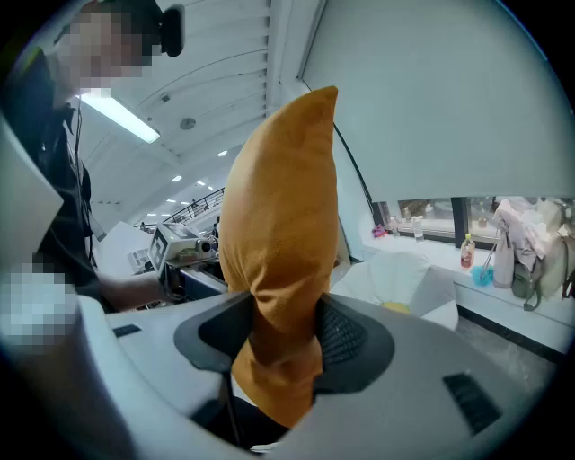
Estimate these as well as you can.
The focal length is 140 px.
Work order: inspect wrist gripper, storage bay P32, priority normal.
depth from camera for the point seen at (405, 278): 29.5 in from the camera.
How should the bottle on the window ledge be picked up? Grip it gently around its middle and keep it upright so that nothing spills.
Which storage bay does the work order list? The work order lists storage bay P32.
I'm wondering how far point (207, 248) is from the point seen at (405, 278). ~46.5 in
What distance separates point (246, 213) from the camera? It's roughly 3.2 in from the lens.
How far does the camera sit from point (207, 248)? 9.0 in or so.
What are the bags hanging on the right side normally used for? Carrying personal belongings
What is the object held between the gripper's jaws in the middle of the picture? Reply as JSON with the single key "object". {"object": "orange plush or cushion-like item with a pointed top"}
